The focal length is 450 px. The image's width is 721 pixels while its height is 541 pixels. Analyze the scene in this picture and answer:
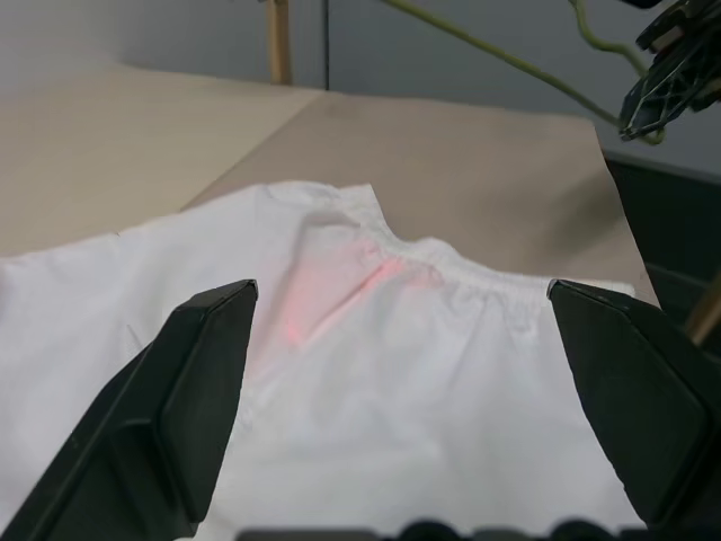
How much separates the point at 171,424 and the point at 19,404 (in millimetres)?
201

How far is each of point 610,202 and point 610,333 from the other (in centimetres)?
35.9

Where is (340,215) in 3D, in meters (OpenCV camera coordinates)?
(-0.014, -0.041, 0.331)

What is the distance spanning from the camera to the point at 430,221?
1.175 ft

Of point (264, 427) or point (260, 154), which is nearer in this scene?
point (264, 427)

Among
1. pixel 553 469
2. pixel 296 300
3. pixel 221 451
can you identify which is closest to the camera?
pixel 221 451

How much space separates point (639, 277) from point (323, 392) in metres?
0.233

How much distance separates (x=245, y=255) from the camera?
30.5cm

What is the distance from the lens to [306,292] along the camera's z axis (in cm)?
28.1

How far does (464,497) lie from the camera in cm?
17.7

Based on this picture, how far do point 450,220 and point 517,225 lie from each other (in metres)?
0.054

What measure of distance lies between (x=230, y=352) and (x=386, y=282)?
0.203 meters

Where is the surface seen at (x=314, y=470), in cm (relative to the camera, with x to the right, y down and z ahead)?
(-1.9, 8.4, 18.6)

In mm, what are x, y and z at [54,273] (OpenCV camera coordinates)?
(-206, 1, 297)

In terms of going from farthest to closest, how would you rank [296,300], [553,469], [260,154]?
[260,154] → [296,300] → [553,469]

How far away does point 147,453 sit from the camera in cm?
6.0

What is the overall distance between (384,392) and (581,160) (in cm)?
37.0

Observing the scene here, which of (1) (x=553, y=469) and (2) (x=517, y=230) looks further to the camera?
(2) (x=517, y=230)

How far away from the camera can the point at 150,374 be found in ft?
0.212

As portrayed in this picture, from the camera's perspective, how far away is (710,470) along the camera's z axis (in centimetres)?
6.0

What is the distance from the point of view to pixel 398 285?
280 millimetres

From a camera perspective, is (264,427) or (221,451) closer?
(221,451)

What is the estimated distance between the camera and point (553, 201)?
388 millimetres
